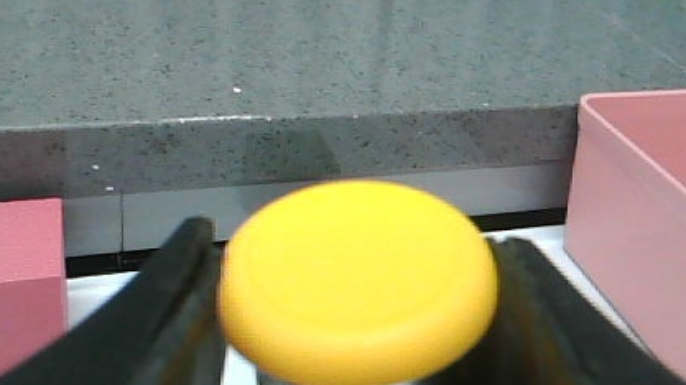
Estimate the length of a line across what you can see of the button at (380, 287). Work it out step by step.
Actual size ~ 3.6 cm
Edge pixels: (219, 287), (495, 287)
Size in pixels = 495 - 219 = 276 px
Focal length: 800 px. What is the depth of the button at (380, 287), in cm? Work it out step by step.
Depth = focal length * actual size / size in pixels = 800 * 3.6 / 276 = 10.4 cm
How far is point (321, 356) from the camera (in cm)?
9.5
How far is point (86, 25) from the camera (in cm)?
49.9
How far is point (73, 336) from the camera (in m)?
0.09
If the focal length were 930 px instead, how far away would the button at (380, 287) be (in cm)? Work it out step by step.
Depth = focal length * actual size / size in pixels = 930 * 3.6 / 276 = 12.1 cm
